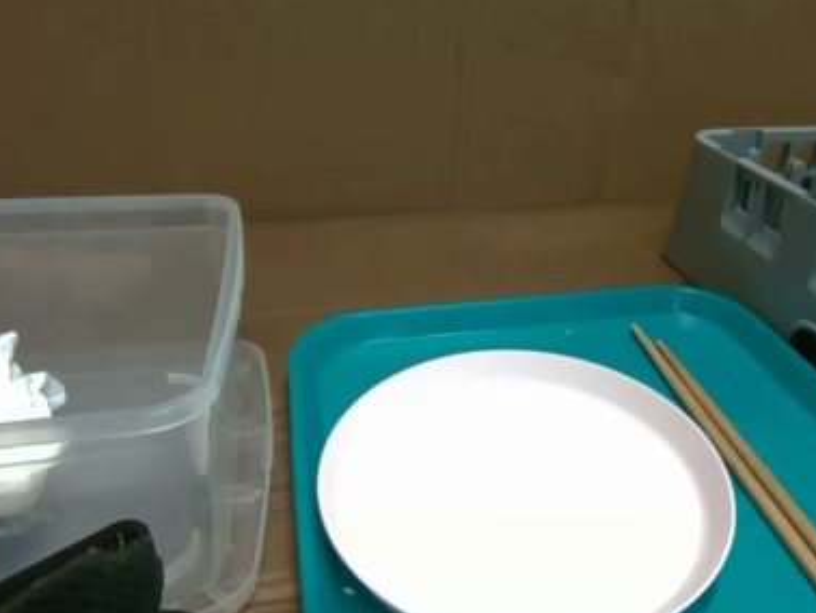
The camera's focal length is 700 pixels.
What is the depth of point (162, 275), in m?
0.363
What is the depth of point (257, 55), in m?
0.527
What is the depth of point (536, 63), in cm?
58.6
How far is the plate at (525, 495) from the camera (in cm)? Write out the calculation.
True span ≈ 18.3 cm
Edges: (318, 505), (735, 505)
Span in the image = 735 - 318 = 417 px
Depth = focal length × true span / span in the image = 700 × 18.3 / 417 = 30.7 cm
